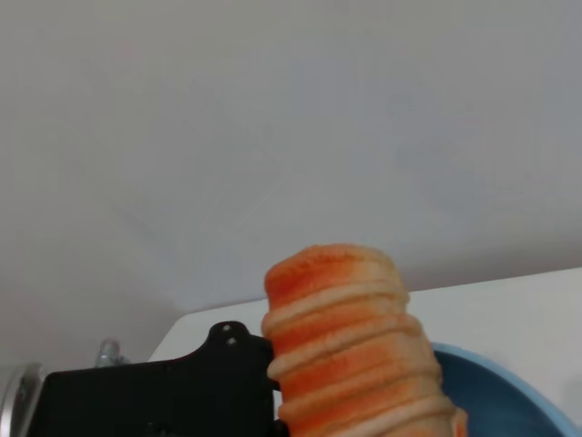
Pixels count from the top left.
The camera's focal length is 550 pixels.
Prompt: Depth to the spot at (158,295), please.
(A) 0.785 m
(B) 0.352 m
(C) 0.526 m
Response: A

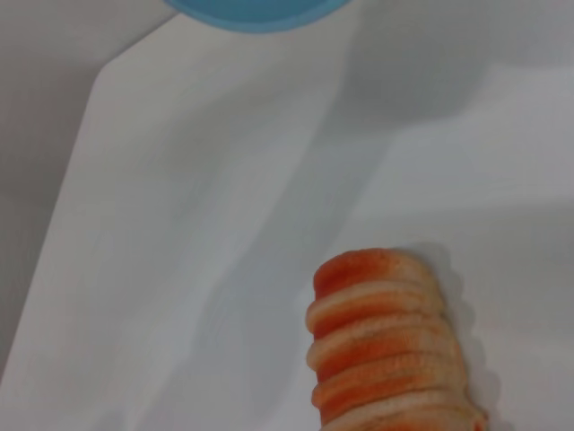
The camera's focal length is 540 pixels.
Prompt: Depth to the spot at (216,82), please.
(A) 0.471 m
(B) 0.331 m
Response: A

